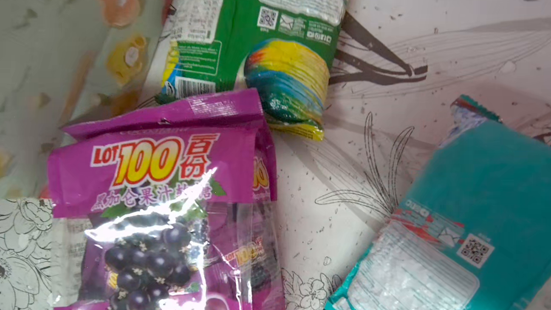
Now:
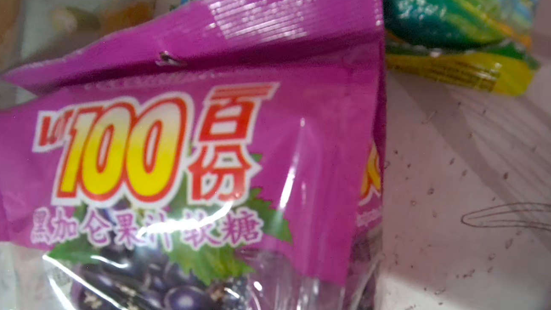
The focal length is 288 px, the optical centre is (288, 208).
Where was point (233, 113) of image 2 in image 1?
[202, 145]
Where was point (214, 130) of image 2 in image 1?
[193, 150]
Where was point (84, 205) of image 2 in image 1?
[125, 187]
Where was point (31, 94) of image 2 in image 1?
[72, 138]
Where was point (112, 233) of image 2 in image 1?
[137, 199]
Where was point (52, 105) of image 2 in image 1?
[101, 142]
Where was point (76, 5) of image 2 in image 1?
[102, 92]
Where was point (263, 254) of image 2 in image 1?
[211, 204]
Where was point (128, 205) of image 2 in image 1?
[149, 184]
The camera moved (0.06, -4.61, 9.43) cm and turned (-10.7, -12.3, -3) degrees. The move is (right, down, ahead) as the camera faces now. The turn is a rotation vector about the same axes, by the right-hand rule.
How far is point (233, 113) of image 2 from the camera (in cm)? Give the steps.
In image 1: (202, 145)
Lens distortion: small, but non-square pixels can throw off triangulation
Depth by eye ≈ 6.6 cm
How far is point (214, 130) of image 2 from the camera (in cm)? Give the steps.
In image 1: (193, 150)
Lens distortion: small
Corrected for the turn = (193, 150) rotated by (10.7, 12.3, 3) degrees = (259, 92)
Parallax in x = 259 - 214 = 45 px
Pixels from centre = 259 - 288 = -29 px
Depth = (focal length × move right - pixels from centre × move ahead) / parallax = (288 × 0.06 - (-29) × 9.43) / 45 = (17.28 - (-273.47)) / 45 = 290.75 / 45 = 6.5 cm
